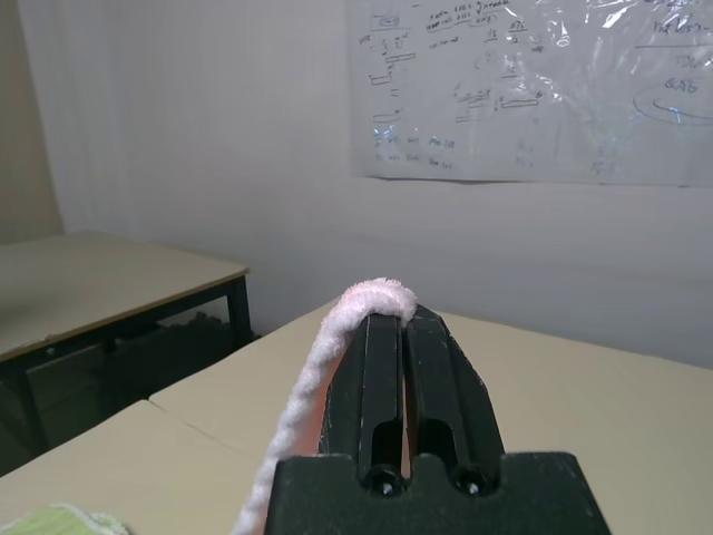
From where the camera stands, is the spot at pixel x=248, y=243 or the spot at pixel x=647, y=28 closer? Between the spot at pixel x=647, y=28 and the spot at pixel x=248, y=243, the nearer to the camera turns out to be the spot at pixel x=647, y=28.
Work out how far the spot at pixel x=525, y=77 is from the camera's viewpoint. Seen from the camera, the spot at pixel x=525, y=77 lies at a depth of 1.037 m.
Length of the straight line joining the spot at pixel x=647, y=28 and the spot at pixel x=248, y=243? As the crow flies, the spot at pixel x=647, y=28 to the spot at pixel x=248, y=243 is 1.367 m.
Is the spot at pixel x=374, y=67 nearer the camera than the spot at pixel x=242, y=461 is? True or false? False
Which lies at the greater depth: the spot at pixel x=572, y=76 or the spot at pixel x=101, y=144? Of the two, the spot at pixel x=572, y=76 and the spot at pixel x=101, y=144, the farther is the spot at pixel x=101, y=144.
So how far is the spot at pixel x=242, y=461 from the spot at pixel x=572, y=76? The real-world distance between the spot at pixel x=242, y=461 and the spot at pixel x=572, y=76 is approximately 1.033 m.
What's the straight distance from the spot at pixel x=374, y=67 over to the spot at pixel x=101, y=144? The actual distance between the spot at pixel x=374, y=67 and the spot at pixel x=101, y=144 is close to 1.518 m.
